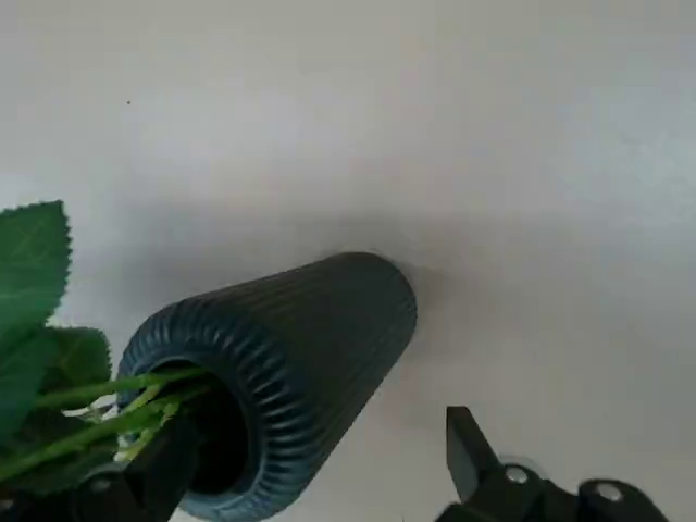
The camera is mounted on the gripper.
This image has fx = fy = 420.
fingertips to the large green leaf at (35, 239) under 47 millimeters?
No
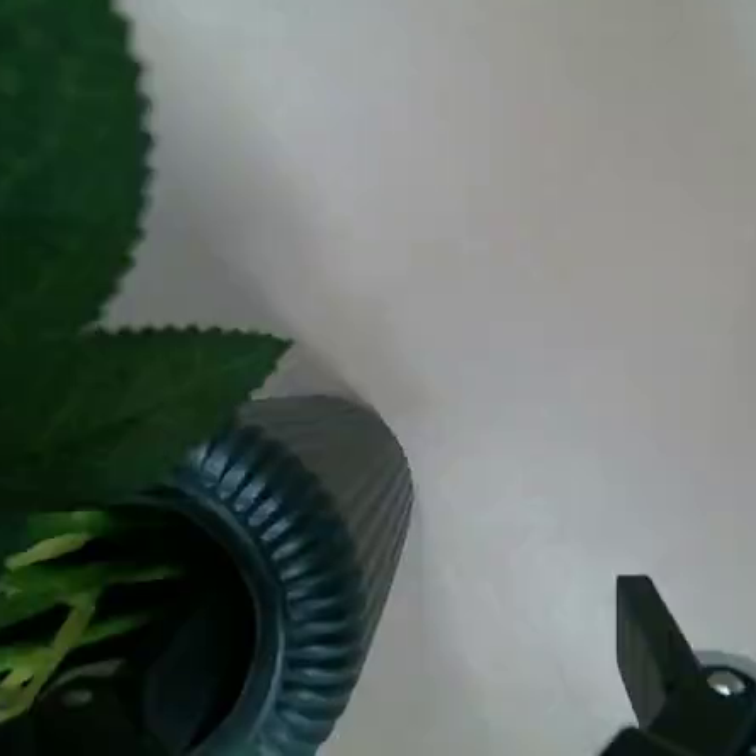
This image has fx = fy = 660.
fingertips to the large green leaf at (33, 143) under 55 millimeters?
No
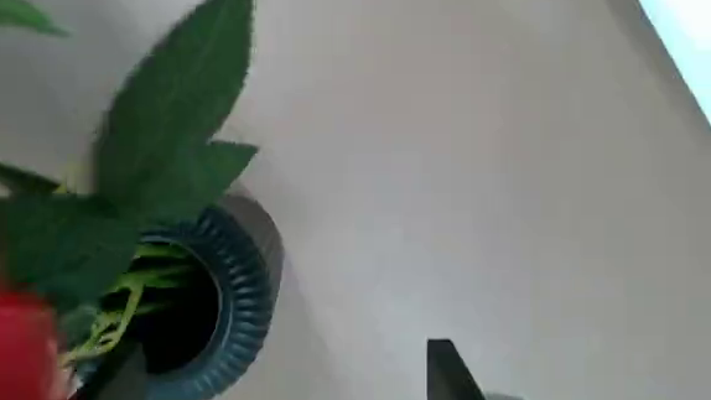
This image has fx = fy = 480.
fingertips to the large green leaf at (65, 247) under 60 millimeters?
No
